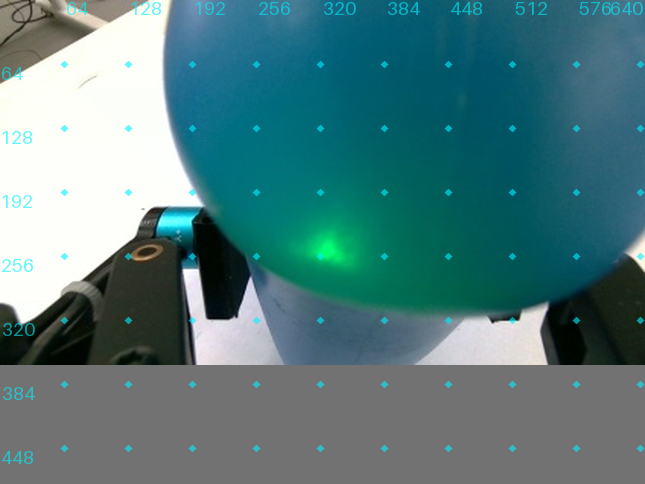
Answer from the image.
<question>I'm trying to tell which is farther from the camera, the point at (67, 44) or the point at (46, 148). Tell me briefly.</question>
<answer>The point at (67, 44) sits farther back.</answer>
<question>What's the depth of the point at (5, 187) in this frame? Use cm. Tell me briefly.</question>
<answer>It's about 20.1 cm away.</answer>
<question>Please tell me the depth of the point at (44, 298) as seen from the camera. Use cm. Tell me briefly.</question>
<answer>It's about 16.6 cm away.</answer>
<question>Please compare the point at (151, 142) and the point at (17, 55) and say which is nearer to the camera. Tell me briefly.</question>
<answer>The point at (151, 142) is closer.</answer>
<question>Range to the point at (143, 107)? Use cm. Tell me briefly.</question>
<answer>About 24.4 cm from the camera.</answer>
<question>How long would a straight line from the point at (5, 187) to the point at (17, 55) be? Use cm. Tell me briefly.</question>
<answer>Looks like 135.3 cm.</answer>
